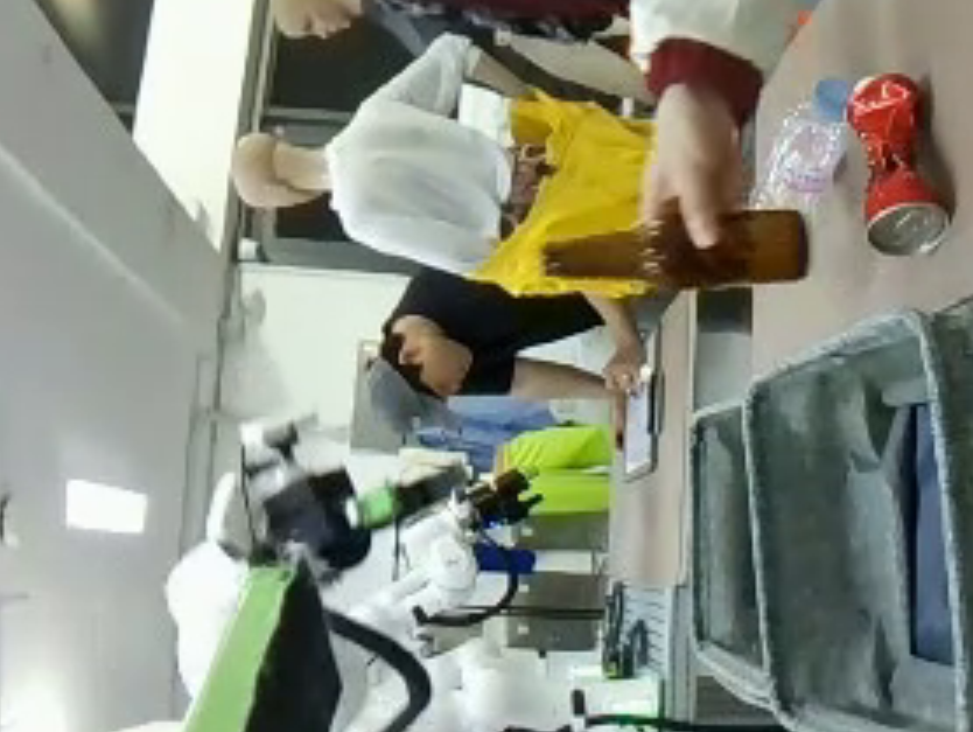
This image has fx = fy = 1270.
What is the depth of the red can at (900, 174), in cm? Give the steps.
Real span ≈ 12.1 cm
Endpoints: (884, 74), (913, 253)
Span in the image = √((913 - 884)² + (253 - 74)²) = 181 px
Distance from the camera = focal length · real span / span in the image = 1270 · 12.1 / 181 = 84.9 cm
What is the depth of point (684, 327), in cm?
277.5
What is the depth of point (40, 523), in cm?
352.8
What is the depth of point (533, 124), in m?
2.970
